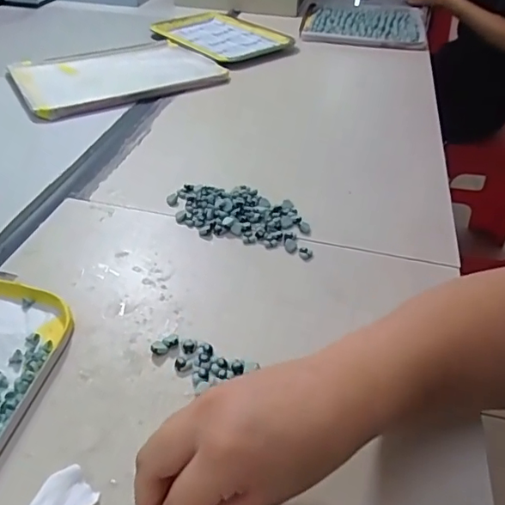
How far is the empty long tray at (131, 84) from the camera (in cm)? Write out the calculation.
Endpoints: (20, 97), (223, 67)
Real size ≈ 32.9 cm
Size in the image = √((223 − 20)² + (97 − 67)²) = 205 px
Focal length ≈ 510 px
Distance from the camera = focal length × real size ÷ size in the image = 510 × 32.9 ÷ 205 = 81.8 cm
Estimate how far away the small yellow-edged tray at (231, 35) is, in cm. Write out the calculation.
Endpoints: (151, 26), (294, 42)
Real size ≈ 27.5 cm
Size in the image = √((294 − 151)² + (42 − 26)²) = 144 px
Distance from the camera = focal length × real size ÷ size in the image = 510 × 27.5 ÷ 144 = 97.4 cm
